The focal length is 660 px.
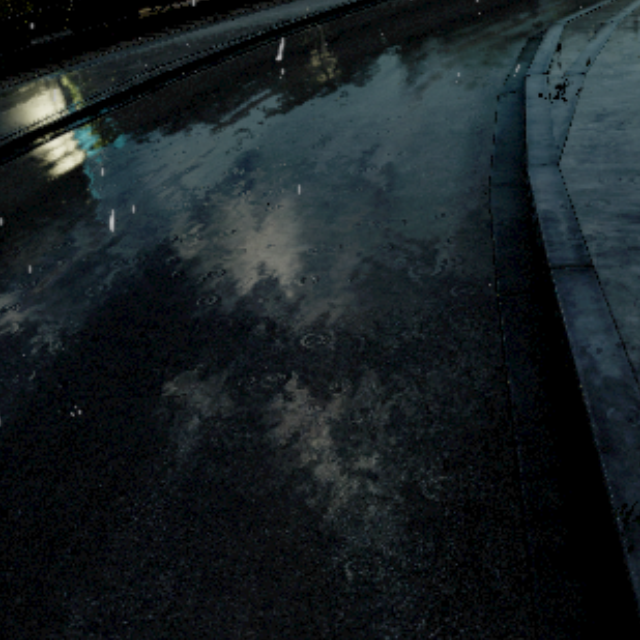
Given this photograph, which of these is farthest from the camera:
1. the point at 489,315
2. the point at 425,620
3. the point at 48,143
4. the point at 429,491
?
the point at 48,143

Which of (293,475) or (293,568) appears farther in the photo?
(293,475)

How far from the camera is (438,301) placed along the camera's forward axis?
20.2 ft

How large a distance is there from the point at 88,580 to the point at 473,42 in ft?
50.9

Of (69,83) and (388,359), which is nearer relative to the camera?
(388,359)

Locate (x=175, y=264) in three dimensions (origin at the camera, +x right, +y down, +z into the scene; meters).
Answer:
(-1.76, -0.63, 7.92)

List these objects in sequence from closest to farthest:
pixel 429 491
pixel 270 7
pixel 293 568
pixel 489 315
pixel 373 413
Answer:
pixel 293 568 < pixel 429 491 < pixel 373 413 < pixel 489 315 < pixel 270 7

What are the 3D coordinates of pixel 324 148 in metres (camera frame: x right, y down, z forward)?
(0.00, -2.67, 11.08)

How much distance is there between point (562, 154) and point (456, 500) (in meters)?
5.45

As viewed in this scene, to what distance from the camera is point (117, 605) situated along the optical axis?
3576mm

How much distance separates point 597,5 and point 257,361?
45.2ft

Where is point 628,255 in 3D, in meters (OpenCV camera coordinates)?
(2.49, -0.48, 5.81)

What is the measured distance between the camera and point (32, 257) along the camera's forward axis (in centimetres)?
894

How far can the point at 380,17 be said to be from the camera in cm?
2293

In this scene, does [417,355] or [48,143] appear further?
[48,143]

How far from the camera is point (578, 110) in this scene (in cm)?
951

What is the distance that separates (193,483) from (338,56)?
15.7 metres

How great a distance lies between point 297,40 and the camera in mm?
22044

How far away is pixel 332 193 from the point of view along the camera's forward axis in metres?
9.15

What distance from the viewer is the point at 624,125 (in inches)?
342

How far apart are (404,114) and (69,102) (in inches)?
417

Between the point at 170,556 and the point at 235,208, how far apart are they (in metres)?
6.20

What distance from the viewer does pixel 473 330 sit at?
565 centimetres
